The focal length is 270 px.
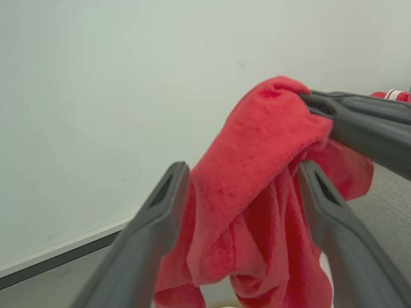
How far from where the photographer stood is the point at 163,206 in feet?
0.288

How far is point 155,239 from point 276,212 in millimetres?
56

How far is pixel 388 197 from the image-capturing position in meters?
0.450

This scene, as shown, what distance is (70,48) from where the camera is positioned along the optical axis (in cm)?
53.6

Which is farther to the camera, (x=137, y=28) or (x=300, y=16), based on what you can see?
(x=300, y=16)

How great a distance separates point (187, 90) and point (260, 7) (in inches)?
10.62

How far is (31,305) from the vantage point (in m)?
0.687

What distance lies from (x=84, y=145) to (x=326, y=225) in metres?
0.642

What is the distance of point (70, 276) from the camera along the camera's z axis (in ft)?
2.447

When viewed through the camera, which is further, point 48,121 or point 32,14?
point 48,121

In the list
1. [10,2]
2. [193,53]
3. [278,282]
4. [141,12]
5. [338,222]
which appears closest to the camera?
[338,222]

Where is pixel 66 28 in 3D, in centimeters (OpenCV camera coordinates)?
(-25.3, -23.0, 51.7)

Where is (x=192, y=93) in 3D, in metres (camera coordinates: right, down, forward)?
(-0.030, -0.152, 0.686)

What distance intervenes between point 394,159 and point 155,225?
118mm

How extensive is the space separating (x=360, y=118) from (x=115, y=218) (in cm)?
75.0

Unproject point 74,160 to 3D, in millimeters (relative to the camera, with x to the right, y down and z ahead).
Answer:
(-292, 14, 648)

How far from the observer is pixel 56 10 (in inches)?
19.60

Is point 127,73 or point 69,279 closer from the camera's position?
point 127,73

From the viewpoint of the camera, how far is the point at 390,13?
829 mm

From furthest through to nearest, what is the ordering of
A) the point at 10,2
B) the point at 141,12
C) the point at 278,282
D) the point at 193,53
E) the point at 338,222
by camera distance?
the point at 193,53 > the point at 141,12 > the point at 10,2 > the point at 278,282 > the point at 338,222

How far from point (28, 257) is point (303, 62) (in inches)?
35.55

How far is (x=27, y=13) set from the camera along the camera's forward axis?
1.589 feet

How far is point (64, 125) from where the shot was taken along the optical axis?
60.2 centimetres
